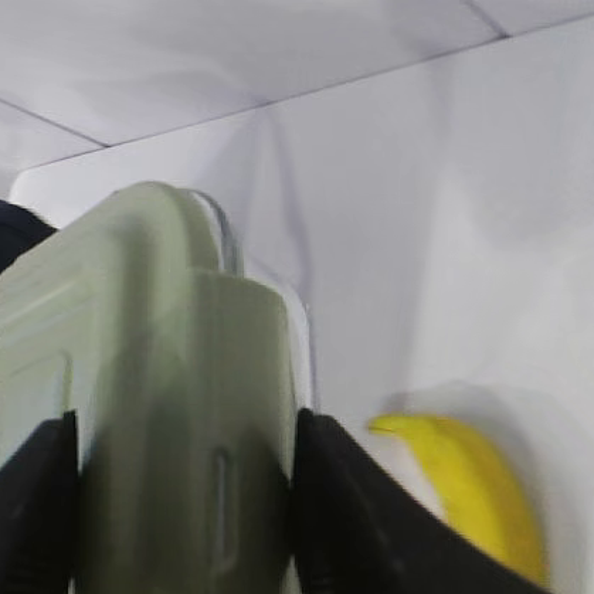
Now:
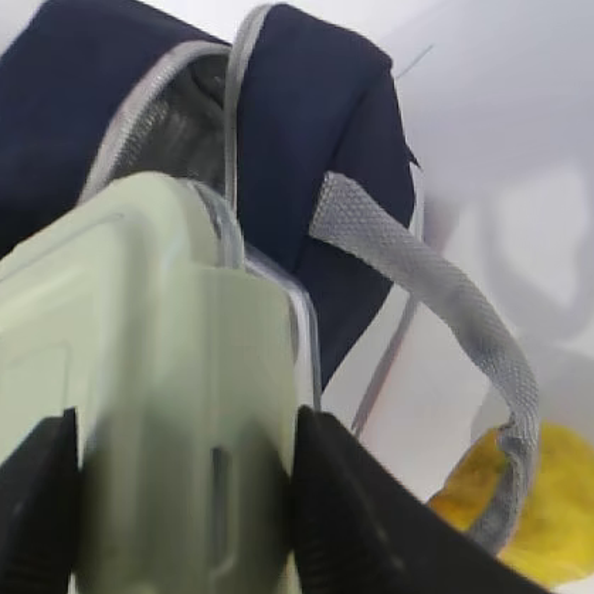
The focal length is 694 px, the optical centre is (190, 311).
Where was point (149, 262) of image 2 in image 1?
moved
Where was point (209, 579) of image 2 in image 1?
moved
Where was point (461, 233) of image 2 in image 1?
hidden
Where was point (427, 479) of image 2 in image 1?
hidden
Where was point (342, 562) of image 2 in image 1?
on the gripper
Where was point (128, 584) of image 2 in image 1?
moved
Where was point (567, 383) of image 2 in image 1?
hidden
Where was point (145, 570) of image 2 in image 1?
moved
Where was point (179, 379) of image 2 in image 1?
moved
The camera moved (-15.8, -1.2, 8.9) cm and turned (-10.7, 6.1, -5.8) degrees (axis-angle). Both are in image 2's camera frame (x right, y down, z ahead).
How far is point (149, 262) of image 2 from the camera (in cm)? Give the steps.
Same point in image 1: it moved, so can't triangulate
Depth ≈ 11.3 cm
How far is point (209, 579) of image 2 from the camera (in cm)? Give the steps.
Same point in image 1: it moved, so can't triangulate
Depth ≈ 9.9 cm
